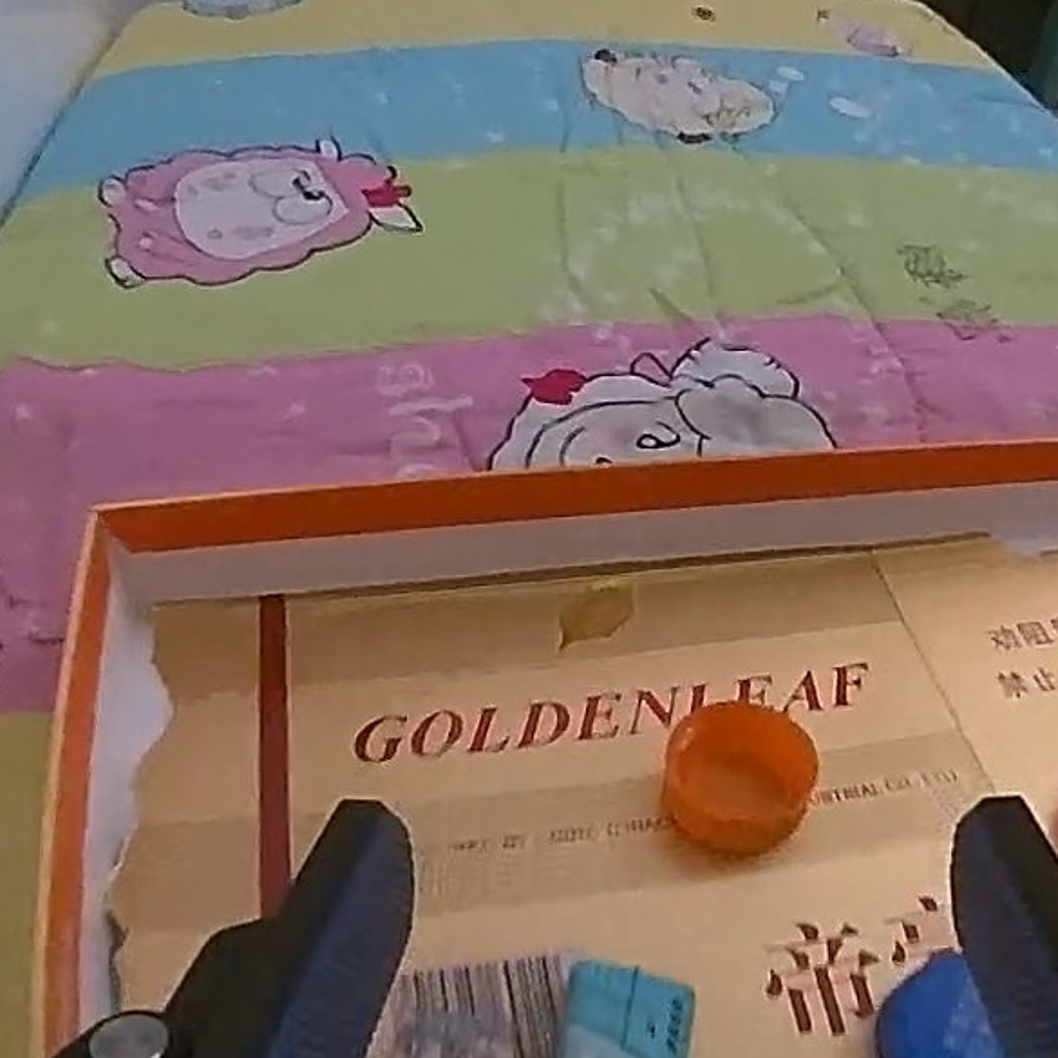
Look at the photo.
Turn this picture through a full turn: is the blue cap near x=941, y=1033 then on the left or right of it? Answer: right
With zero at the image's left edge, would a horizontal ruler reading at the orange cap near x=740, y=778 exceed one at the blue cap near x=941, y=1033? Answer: no
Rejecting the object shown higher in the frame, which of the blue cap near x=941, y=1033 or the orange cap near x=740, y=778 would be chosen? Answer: the blue cap
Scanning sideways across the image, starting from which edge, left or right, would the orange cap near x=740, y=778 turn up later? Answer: left
